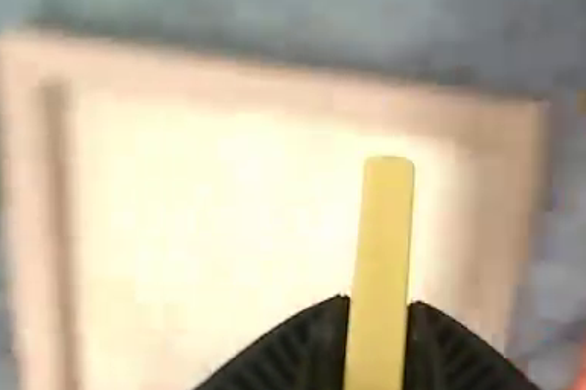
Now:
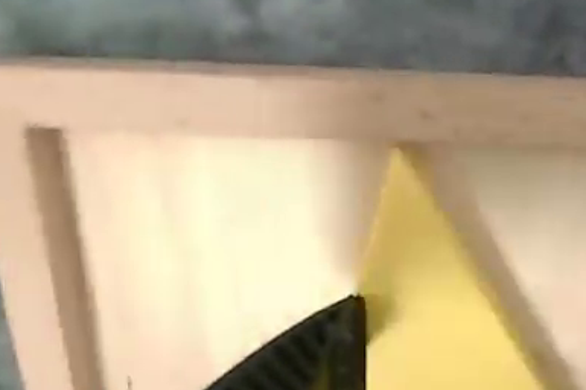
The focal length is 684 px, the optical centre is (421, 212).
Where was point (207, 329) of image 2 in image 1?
[159, 247]
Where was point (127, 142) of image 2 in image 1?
[114, 95]
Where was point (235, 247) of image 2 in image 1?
[186, 184]
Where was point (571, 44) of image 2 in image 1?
[439, 58]
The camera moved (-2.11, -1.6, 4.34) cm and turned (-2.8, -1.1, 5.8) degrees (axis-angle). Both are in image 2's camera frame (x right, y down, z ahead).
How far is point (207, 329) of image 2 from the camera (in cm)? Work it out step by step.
Match in image 1: (159, 247)
Lens distortion: small
Without the rotation = (159, 247) rotated by (2.8, 1.1, -5.8) degrees = (178, 239)
Disparity in y = 239 − 329 = -90 px
Pixels from centre = 239 − 212 = 27 px
Depth = (focal length × move down − pixels from centre × move ahead) ÷ disparity = (684 × (-1.6) − 27 × 4.34) ÷ (-90) = (-1094.4 − 117.18) ÷ (-90) = -1211.58 ÷ (-90) = 13.5 cm
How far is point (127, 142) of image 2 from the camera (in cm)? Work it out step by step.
Match in image 1: (114, 95)
Lens distortion: small
Without the rotation = (114, 95) rotated by (2.8, 1.1, -5.8) degrees = (115, 93)
Disparity in y = 93 − 142 = -49 px
Pixels from centre = 93 − 212 = -119 px
Depth = (focal length × move down − pixels from centre × move ahead) ÷ disparity = (684 × (-1.6) − (-119) × 4.34) ÷ (-49) = (-1094.4 − (-516.46)) ÷ (-49) = -577.94 ÷ (-49) = 11.8 cm
